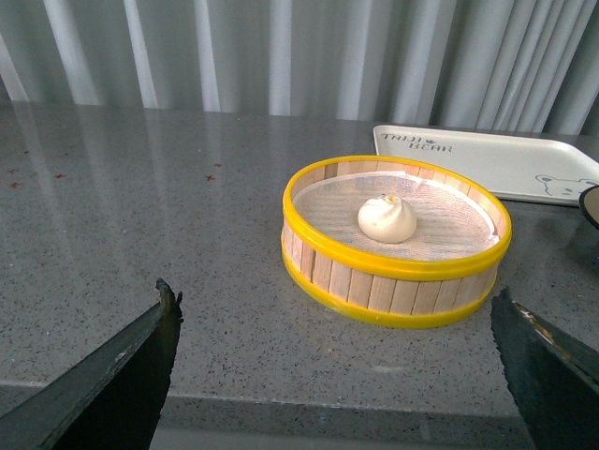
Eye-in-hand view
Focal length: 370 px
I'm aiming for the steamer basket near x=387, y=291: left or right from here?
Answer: right
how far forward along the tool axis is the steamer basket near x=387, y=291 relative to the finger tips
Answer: about 15.2 centimeters
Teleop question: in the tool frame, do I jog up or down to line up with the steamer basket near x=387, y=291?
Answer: down
